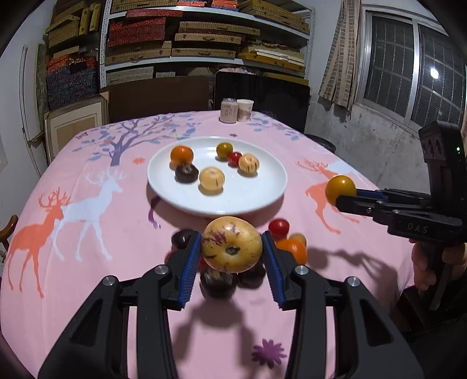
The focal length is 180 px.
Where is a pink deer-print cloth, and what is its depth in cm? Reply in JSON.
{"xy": [111, 225], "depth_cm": 22.5}
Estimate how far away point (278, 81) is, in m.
1.376
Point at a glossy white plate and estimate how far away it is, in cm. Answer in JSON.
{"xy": [244, 195], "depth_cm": 30.9}
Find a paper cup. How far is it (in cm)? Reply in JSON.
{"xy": [245, 105], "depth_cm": 64.1}
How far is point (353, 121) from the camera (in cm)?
124.7
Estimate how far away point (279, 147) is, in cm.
51.2
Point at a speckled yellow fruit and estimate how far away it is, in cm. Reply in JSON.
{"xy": [231, 242], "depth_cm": 10.4}
